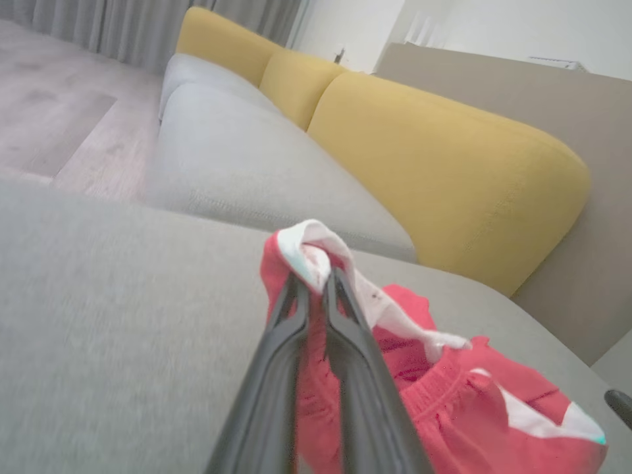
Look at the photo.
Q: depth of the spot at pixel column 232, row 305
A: 24.7 centimeters, roughly.
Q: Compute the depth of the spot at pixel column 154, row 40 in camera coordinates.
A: About 296.4 centimeters from the camera.
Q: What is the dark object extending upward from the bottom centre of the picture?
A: It is a gripper with two dark fingers.
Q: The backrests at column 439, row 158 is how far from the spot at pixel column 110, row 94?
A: I'd say 198.8 centimeters.
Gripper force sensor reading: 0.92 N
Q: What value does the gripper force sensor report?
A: 0.92 N
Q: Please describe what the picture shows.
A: The picture shows a two-fingered gripper pinching a piece of red and white fabric above a grey surface, with grey seating and yellow cushions behind it.
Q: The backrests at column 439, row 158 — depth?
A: 83.3 centimeters or so.
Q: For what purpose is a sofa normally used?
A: A sofa is normally used for sitting or reclining.
